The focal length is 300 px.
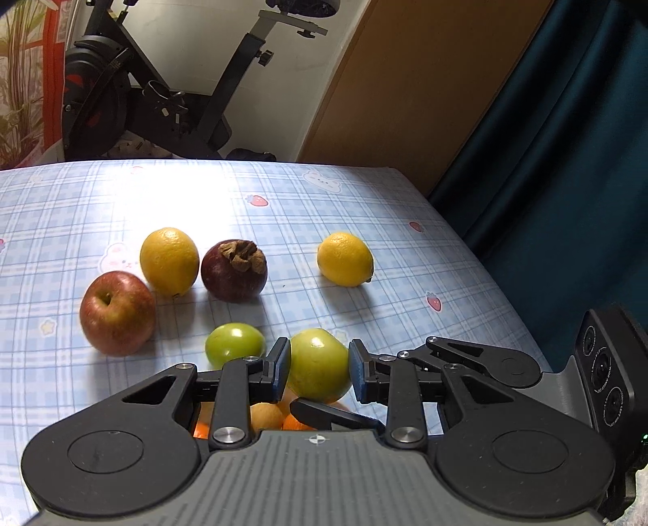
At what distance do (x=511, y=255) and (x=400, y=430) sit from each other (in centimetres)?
54.9

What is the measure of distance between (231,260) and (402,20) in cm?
49.4

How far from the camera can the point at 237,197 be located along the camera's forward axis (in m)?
0.36

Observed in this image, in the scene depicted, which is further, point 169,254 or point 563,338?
point 563,338

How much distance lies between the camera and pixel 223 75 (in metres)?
0.69

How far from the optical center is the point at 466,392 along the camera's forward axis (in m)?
0.07

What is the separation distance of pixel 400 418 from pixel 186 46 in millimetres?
1235

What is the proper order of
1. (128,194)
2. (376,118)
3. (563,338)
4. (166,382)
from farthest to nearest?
(376,118) → (563,338) → (128,194) → (166,382)

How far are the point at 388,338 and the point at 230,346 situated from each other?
170 mm

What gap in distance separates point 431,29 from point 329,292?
489 mm

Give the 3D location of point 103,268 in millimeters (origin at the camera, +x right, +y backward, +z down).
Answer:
(-210, -229, -7)

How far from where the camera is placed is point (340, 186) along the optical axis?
467mm

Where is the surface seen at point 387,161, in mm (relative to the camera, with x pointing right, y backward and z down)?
(129, -594, -239)

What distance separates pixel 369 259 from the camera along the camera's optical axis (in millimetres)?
312

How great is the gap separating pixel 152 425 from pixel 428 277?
0.39 m

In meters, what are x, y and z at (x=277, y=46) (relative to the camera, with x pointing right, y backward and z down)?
(-0.171, -0.824, -0.799)

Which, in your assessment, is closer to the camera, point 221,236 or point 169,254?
point 169,254

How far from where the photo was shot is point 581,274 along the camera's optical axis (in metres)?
0.37

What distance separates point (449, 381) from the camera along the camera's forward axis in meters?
0.08

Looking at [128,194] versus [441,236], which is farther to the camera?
[441,236]

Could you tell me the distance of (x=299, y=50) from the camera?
0.84 meters

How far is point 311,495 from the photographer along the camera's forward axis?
1.73 inches

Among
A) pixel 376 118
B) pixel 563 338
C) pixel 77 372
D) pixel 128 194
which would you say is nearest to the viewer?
pixel 77 372
